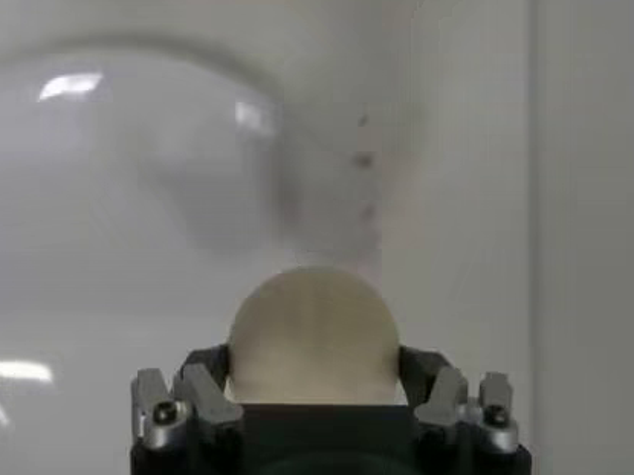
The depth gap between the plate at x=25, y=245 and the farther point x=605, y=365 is 8 centimetres.
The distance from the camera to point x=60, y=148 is 29 centimetres.
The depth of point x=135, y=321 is 30 centimetres.
